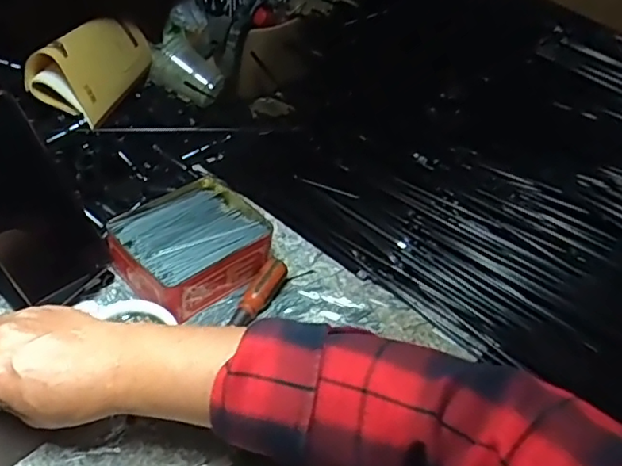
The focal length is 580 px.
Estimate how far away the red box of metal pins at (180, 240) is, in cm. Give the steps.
Edge pixels: (126, 284), (255, 207)
Physical size ≈ 13.5 cm
Size in the image = sqrt((255 - 126)^2 + (284 - 207)^2) = 150 px
Depth = focal length * physical size / size in the image = 580 * 13.5 / 150 = 52.2 cm
